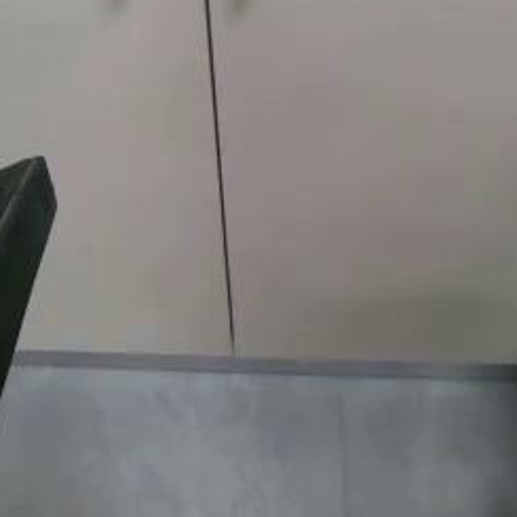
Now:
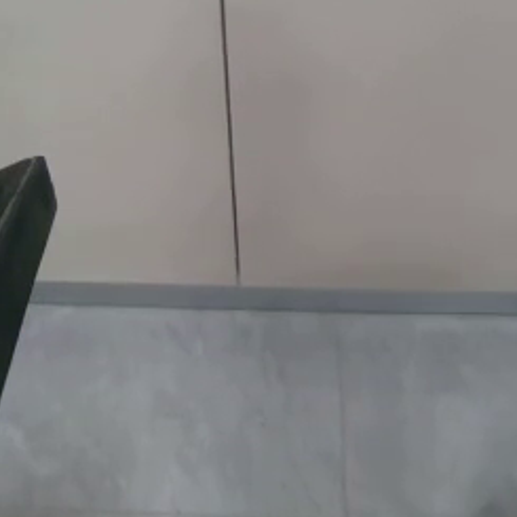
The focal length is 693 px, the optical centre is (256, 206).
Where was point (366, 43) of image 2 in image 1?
[376, 113]
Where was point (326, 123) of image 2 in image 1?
[330, 197]
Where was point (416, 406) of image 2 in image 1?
[427, 489]
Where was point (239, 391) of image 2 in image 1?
[233, 469]
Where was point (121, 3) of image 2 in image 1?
[94, 68]
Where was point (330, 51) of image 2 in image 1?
[335, 122]
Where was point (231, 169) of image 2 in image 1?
[223, 243]
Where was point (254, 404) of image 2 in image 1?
[249, 485]
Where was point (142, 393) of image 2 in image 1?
[127, 471]
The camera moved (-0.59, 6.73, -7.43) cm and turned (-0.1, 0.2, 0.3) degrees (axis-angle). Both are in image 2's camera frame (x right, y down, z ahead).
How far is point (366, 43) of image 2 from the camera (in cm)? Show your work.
Same point in image 1: (376, 113)
Lens distortion: small
Without the rotation = (376, 113) rotated by (0.1, -0.2, -0.3) degrees = (373, 111)
Parallax in y = 111 − 43 = 68 px
Pixels from centre = 111 − 206 = -95 px
Depth = (focal length × move down − pixels from centre × move ahead) ÷ parallax = (693 × 6.73 − (-95) × (-7.43)) ÷ 68 = (4663.89 − 705.85) ÷ 68 = 3958.04 ÷ 68 = 58.2 cm
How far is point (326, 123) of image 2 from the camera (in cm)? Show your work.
Same point in image 1: (330, 197)
Lens distortion: small
Without the rotation = (330, 197) rotated by (0.1, -0.2, -0.3) degrees = (328, 195)
Parallax in y = 195 − 123 = 72 px
Pixels from centre = 195 − 206 = -11 px
Depth = (focal length × move down − pixels from centre × move ahead) ÷ parallax = (693 × 6.73 − (-11) × (-7.43)) ÷ 72 = (4663.89 − 81.73) ÷ 72 = 4582.16 ÷ 72 = 63.6 cm
